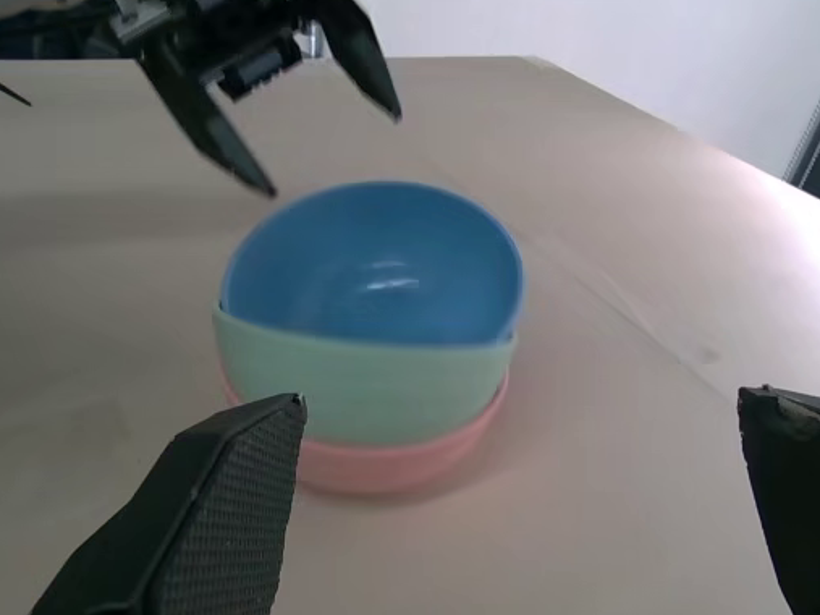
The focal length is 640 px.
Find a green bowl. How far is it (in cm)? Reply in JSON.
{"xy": [408, 398], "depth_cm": 24.5}
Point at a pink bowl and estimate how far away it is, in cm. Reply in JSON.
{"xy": [332, 468], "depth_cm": 26.2}
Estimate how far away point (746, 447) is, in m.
0.097
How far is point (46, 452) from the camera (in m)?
0.285
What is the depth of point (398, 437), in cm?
25.4
